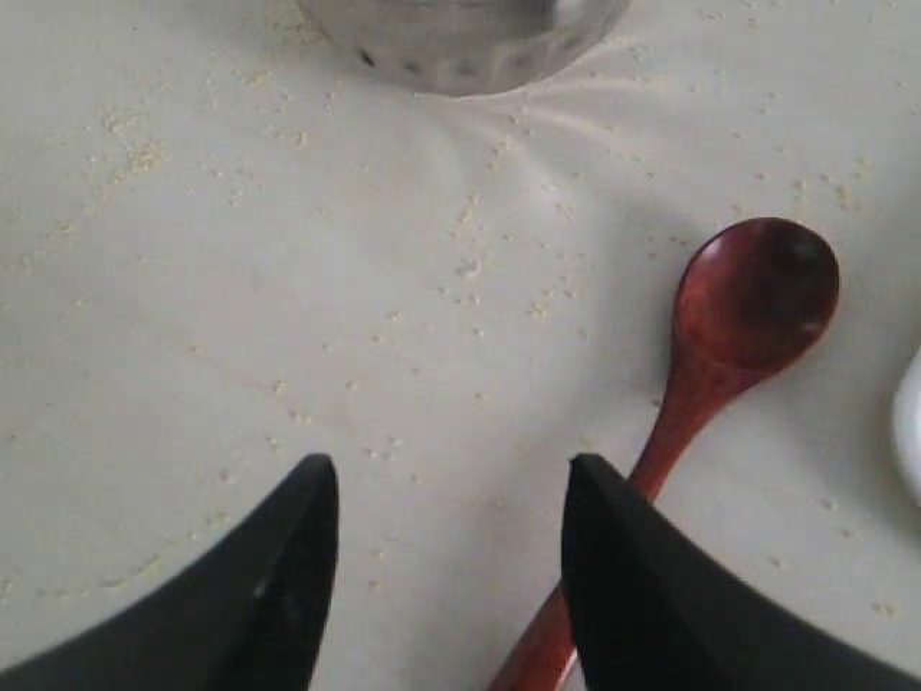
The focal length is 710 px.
how should the end effector move to reach the wooden spoon near (756,298), relative to itself
Reply in plain English.

To land the fingertips on the wooden spoon near (756,298), translate the gripper 90 millimetres right, 3 millimetres up and 96 millimetres forward.

